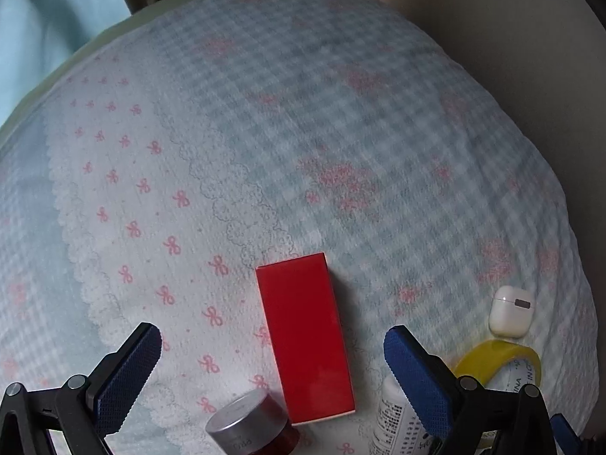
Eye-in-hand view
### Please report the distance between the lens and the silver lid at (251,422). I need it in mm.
approximately 140 mm

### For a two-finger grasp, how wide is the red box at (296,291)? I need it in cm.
approximately 4.3 cm

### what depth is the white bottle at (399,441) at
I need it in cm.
approximately 13.7 cm

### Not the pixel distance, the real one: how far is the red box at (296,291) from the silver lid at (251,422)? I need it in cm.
approximately 8.8 cm

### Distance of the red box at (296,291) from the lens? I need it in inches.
approximately 6.3 in

